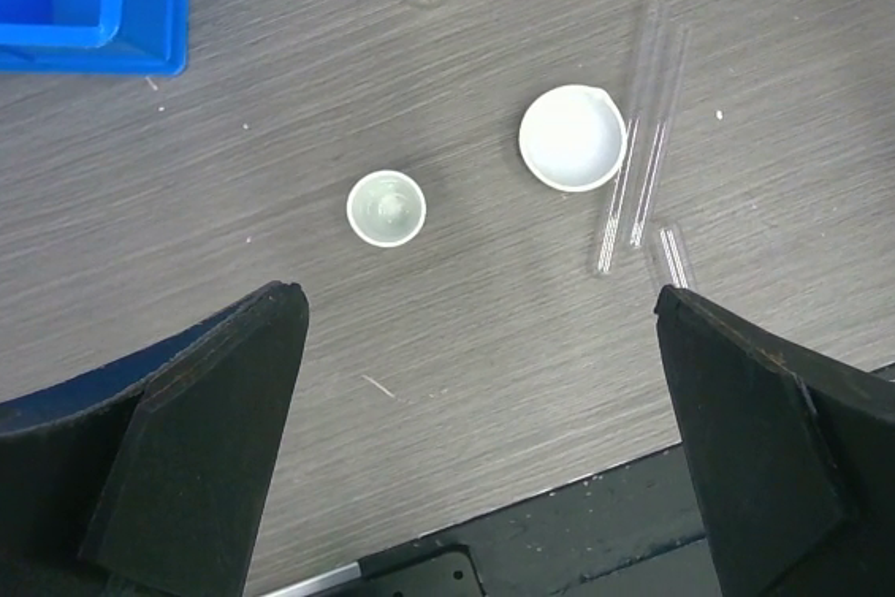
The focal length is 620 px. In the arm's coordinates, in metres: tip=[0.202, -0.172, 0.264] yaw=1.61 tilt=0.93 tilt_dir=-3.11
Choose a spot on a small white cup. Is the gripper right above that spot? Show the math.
Small white cup: pixel (385, 208)
Going straight down, the gripper lands at: (478, 270)
Gap right in the image ~ -0.057 m
Gap up in the image ~ 0.039 m
Image right, in the arm's axes = (cos(yaw), sin(yaw)) = (cos(1.61), sin(1.61)) = (-0.039, 0.999)
Image up, in the arm's axes = (-sin(yaw), cos(yaw)) = (-0.999, -0.039)
Move = gap right * image right + gap up * image up = -0.057 * (-0.039, 0.999) + 0.039 * (-0.999, -0.039) = (-0.037, -0.058) m
New position = tip + move = (0.202, -0.172) + (-0.037, -0.058) = (0.165, -0.230) m
Length of the move = sqrt((-0.037)**2 + (-0.058)**2) = 0.069 m
Lined up (within 0.02 m)? 0.069 >= 0.02, so no
